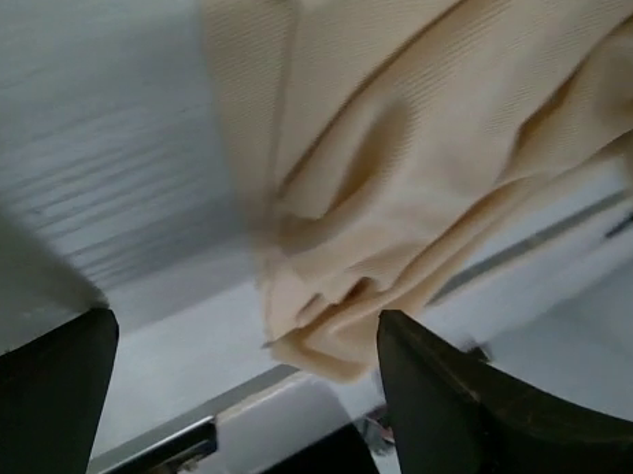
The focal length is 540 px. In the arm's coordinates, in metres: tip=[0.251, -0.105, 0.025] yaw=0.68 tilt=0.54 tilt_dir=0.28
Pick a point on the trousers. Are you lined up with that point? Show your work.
Trousers: pixel (410, 132)
Where the gripper would land: (217, 273)
Offset right in the image ≈ 0.049 m
Offset up in the image ≈ 0.044 m
Image right, in the arm's axes = (cos(yaw), sin(yaw)) = (cos(0.68), sin(0.68)) = (0.778, 0.629)
Image up, in the arm's axes = (-sin(yaw), cos(yaw)) = (-0.629, 0.778)
Move = offset right × image right + offset up × image up = 0.049 × (0.778, 0.629) + 0.044 × (-0.629, 0.778) = (0.010, 0.065) m
New position = tip + move = (0.251, -0.105) + (0.010, 0.065) = (0.261, -0.040) m
Length of the move = √(0.010² + 0.065²) = 0.066 m
Lined up (within 0.02 m)? 0.066 ≥ 0.02, so no
